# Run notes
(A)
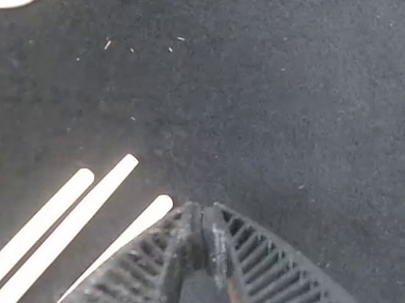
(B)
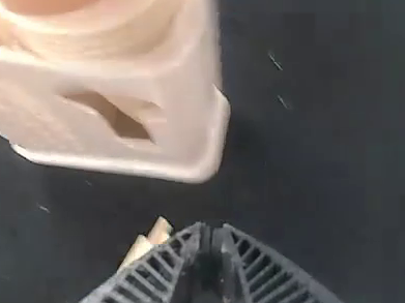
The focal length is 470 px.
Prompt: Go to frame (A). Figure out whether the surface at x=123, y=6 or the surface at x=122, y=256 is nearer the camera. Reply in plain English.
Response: The surface at x=122, y=256 and the surface at x=123, y=6 differ in depth, and the closer of them is the surface at x=122, y=256.

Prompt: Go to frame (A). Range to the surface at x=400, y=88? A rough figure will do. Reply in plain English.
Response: The distance between the lens and the surface at x=400, y=88 is 18 centimeters.

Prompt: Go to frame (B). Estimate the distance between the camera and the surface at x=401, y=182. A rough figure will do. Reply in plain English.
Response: The range from the camera to the surface at x=401, y=182 is 30 centimeters.

